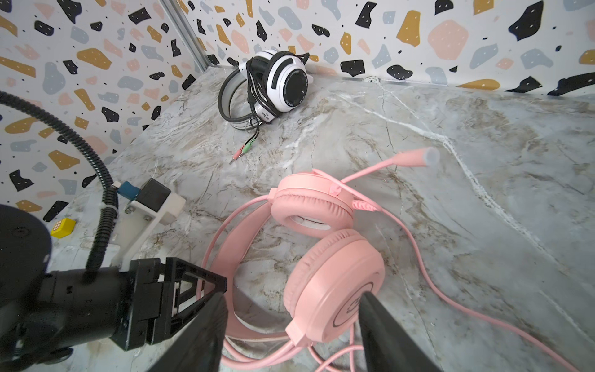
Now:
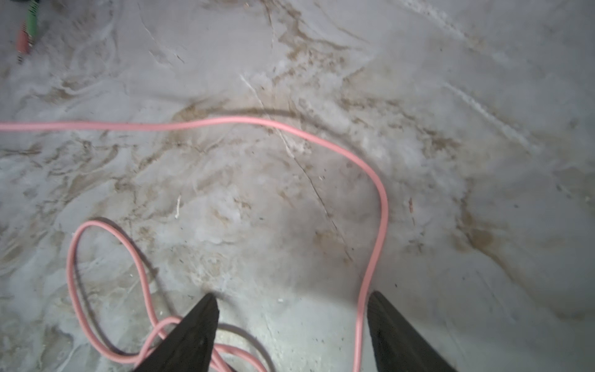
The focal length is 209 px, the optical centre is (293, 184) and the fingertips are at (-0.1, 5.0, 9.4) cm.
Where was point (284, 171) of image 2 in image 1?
[403, 306]
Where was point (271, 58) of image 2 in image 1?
[398, 221]
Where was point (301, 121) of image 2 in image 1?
[419, 273]
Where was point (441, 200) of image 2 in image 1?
out of view
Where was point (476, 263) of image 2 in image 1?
out of view
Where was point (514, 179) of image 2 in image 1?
out of view
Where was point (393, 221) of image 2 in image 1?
out of view
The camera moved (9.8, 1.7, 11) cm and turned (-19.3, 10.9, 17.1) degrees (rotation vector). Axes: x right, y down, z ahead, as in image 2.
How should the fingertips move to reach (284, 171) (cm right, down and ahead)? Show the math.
Same point in image 1: (403, 306)
Lens distortion: small
Without the rotation = (403, 306) rotated by (19.3, -10.9, -17.1) degrees = (364, 195)
Parallax in x = 364 - 284 = 80 px
Pixels from centre = 364 - 293 = 71 px
Depth = (focal length * move right - pixels from centre * move ahead) / parallax = (209 * 9.8 - 71 * 11) / 80 = (2048.2 - 781) / 80 = 1267.2 / 80 = 15.8 cm
Right of the camera = (x - centre x) * depth / focal length = (284 - 293) * 15.8 / 209 = -0.7 cm
Down from the camera = (y - centre y) * depth / focal length = (171 - 184) * 15.8 / 209 = -1.0 cm
From the fingertips = (right, down, depth) - fingertips = (-0.7, -1.0, 15.8) - (-0.1, 5.0, 9.4) = (-0.6, -6.0, 6.4) cm
Between the fingers? no
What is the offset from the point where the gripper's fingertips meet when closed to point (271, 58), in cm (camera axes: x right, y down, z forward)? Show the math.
Same point in image 1: (398, 221)
Lens distortion: small
Without the rotation = (398, 221) rotated by (19.3, -10.9, -17.1) degrees = (349, 125)
Parallax in x = 349 - 271 = 78 px
Pixels from centre = 349 - 293 = 56 px
Depth = (focal length * move right - pixels from centre * move ahead) / parallax = (209 * 9.8 - 56 * 11) / 78 = (2048.2 - 616) / 78 = 1432.2 / 78 = 18.4 cm
Right of the camera ~ -1.9 cm
Down from the camera ~ -10.4 cm
From the fingertips = (right, down, depth) - fingertips = (-1.9, -10.4, 18.4) - (-0.1, 5.0, 9.4) = (-1.8, -15.4, 9.0) cm
Between the fingers? no
